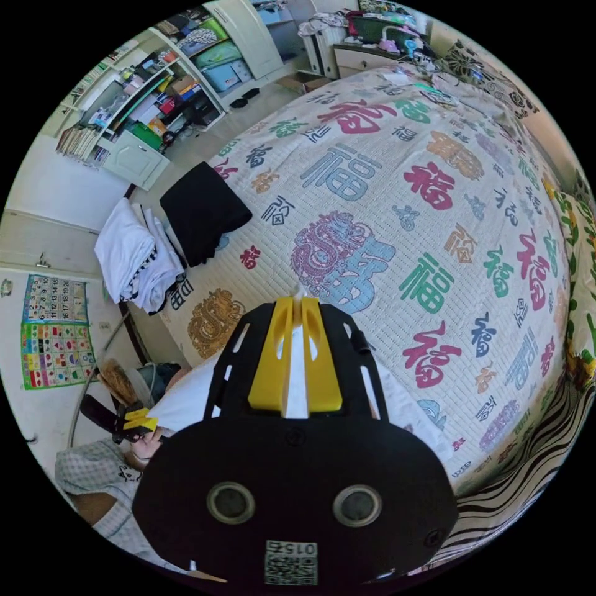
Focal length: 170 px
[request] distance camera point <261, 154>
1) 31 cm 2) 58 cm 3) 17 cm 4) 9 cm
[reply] 1) 31 cm
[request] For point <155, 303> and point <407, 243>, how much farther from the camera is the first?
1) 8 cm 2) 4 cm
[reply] 1) 8 cm
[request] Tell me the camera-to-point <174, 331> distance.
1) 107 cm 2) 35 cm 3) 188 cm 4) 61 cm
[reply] 2) 35 cm
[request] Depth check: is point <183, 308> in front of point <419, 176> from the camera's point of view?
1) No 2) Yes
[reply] 1) No
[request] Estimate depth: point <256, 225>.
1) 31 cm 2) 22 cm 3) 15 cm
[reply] 1) 31 cm
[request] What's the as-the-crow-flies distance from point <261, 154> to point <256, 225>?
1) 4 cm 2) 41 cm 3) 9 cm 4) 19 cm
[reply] 4) 19 cm
